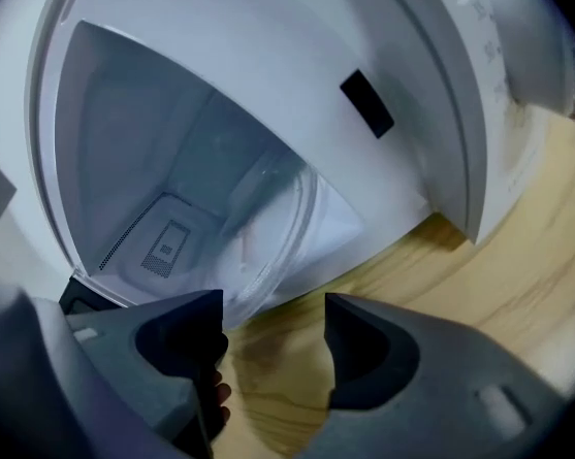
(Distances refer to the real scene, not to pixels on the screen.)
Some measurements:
The point at (173, 277) and the point at (332, 178) are 31 cm apart.
The point at (187, 209) appears at a camera distance of 34 cm.
Of the point at (237, 253) and the point at (152, 204), the camera is closer to the point at (237, 253).
The z-distance from the camera to the point at (173, 277) is 24 cm.
Ranking the point at (238, 340) and the point at (332, 178) by depth, the farther comes out as the point at (238, 340).
The estimated depth of the point at (128, 215) from the camera is 21 cm.
Measured in 3D, the distance from the point at (152, 204) to the point at (237, 253) is 26 cm.
